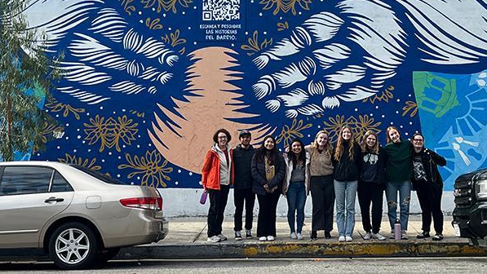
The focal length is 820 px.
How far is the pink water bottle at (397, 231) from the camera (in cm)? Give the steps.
Endpoints: (397, 220), (397, 239)
Real size ~ 31.1 cm
Size in the image = 239 - 220 = 19 px
Depth = focal length * real size / size in the image = 820 * 31.1 / 19 = 1342.2 cm
